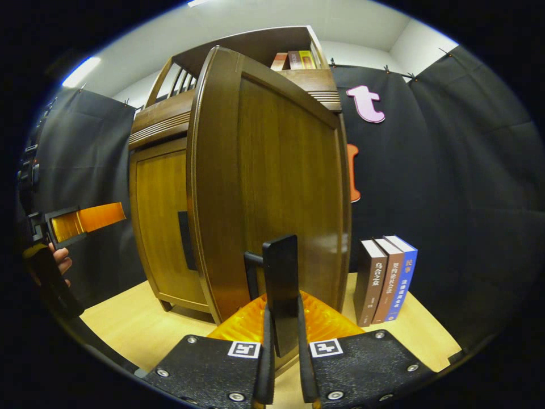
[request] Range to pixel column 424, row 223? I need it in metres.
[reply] The camera sees pixel column 424, row 223 at a depth of 0.705 m.
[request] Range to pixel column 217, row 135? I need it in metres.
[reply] The camera sees pixel column 217, row 135 at a depth of 0.133 m.
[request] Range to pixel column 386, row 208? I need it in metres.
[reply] The camera sees pixel column 386, row 208 at a depth of 0.766 m.
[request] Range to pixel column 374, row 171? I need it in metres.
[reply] The camera sees pixel column 374, row 171 at a depth of 0.768 m.
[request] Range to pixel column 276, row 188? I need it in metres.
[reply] The camera sees pixel column 276, row 188 at a depth of 0.194 m.
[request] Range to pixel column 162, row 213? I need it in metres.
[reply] The camera sees pixel column 162, row 213 at a depth of 0.408 m.
